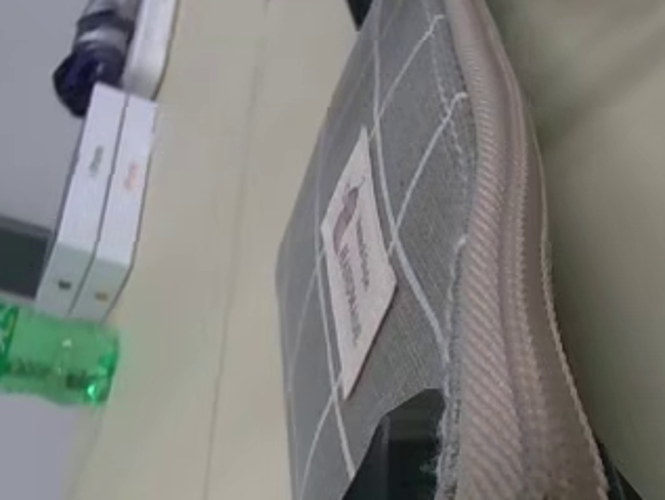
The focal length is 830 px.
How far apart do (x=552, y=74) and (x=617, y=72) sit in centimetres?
1.9

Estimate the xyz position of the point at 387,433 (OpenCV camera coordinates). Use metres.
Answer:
(0.005, 0.017, 0.075)

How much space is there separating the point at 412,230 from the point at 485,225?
0.140 feet

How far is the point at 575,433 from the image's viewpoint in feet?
0.215

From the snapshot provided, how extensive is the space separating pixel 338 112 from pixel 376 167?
46 mm

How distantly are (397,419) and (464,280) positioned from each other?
0.017 metres

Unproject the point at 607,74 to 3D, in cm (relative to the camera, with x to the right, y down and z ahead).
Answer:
(4.8, -3.1, 14.7)

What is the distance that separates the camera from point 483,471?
6.1cm

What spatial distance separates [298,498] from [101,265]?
46.9 cm

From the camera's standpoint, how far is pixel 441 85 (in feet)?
0.469

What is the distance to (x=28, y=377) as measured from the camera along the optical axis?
0.537 m

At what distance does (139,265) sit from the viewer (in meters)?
0.593

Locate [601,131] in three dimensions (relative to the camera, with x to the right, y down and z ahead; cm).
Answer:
(4.6, -2.0, 14.3)

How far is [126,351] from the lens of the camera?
1.797ft

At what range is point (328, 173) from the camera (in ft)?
0.654

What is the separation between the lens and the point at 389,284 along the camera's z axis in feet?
0.469

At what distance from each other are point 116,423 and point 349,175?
1.227ft

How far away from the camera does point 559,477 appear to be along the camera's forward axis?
6.0cm
